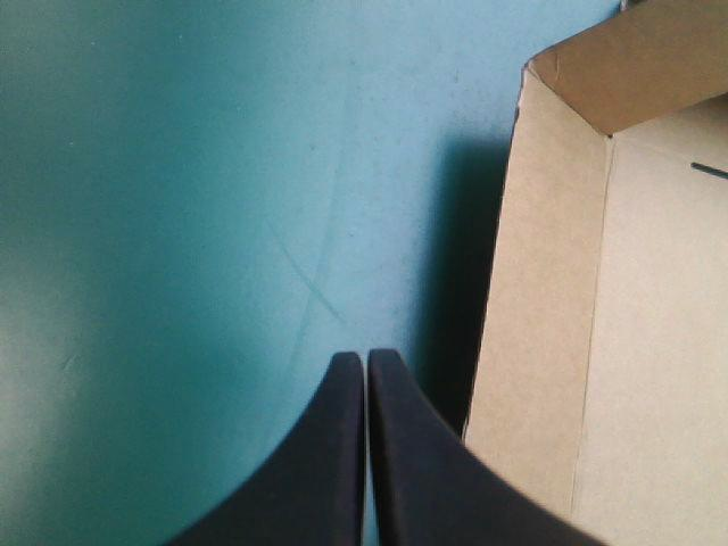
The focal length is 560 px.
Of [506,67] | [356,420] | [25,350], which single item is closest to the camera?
[356,420]

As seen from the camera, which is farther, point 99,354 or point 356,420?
point 99,354

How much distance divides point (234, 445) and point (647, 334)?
24.9 centimetres

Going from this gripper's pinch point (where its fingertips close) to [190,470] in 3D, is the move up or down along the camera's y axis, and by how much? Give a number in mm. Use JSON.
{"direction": "down", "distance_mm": 69}

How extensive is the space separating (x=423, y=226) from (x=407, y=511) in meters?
0.249

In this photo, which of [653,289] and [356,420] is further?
[653,289]

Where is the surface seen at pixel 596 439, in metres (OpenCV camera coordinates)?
(0.135, 0.111, 0.323)

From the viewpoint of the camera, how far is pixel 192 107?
0.279 metres

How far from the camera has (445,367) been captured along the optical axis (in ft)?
0.980

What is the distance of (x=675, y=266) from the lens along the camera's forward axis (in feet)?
1.169

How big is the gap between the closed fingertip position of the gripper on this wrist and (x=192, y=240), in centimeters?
17.3

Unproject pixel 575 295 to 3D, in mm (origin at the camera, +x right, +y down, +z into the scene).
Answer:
(124, 29, 325)

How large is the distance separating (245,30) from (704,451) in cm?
35.8

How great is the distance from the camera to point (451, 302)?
1.002ft

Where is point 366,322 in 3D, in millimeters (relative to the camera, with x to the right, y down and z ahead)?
(4, 40, 291)

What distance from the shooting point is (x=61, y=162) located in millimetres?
258

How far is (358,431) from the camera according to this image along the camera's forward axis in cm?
8.9

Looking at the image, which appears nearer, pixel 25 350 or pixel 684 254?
pixel 25 350

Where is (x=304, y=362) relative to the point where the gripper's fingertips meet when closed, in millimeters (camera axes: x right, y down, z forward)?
(-29, 26, 156)

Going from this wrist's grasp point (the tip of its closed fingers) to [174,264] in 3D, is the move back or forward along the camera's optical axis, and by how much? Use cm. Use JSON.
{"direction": "forward", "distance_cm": 14.5}

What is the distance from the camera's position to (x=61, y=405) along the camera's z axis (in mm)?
246

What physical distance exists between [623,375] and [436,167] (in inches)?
6.53

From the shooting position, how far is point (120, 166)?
265 millimetres

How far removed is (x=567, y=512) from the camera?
0.310m

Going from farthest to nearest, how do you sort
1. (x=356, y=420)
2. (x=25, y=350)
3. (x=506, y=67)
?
(x=506, y=67)
(x=25, y=350)
(x=356, y=420)

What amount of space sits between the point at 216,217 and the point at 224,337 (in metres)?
0.058

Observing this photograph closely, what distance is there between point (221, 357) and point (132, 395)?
0.041m
